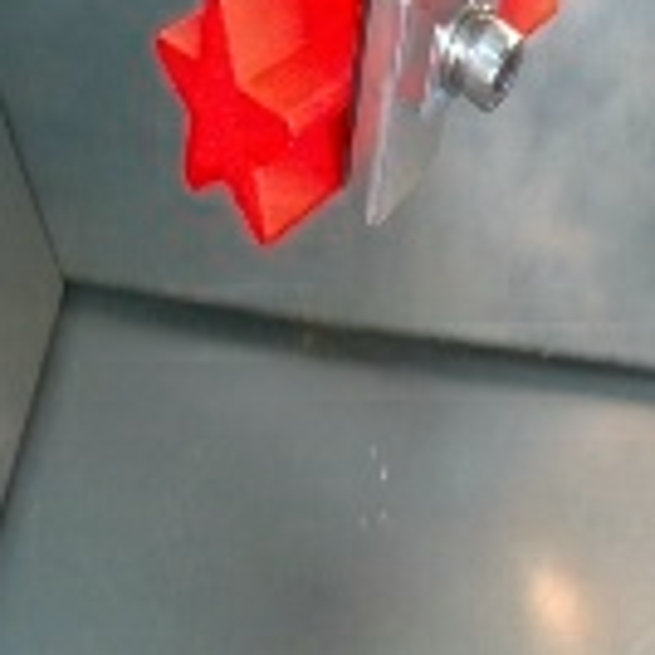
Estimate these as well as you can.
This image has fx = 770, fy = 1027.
Q1. Compute the depth of the point at <623, 325> in camera coordinates. Round it.
A1. It's 12 inches away.

Q2. camera to the point at <647, 593> distance pls
Round it.
A2. The camera is 11 inches from the point at <647, 593>.

Q3. In this picture, how far from the camera is the point at <603, 31>? Round it.
A3. The depth is 11 inches.

Q4. Tell me the distance from the viewpoint to the point at <285, 315>. Round it.
A4. Looks like 12 inches.

Q5. Camera distance of the point at <85, 452>? Round it.
A5. 11 inches from the camera.

Q6. Say whether the point at <593, 300> is located less than 22 inches from the camera that shot this. Answer yes or no.
A6. Yes

Q7. What depth would a depth sensor at the camera report for the point at <364, 461>? Round it.
A7. Roughly 11 inches.

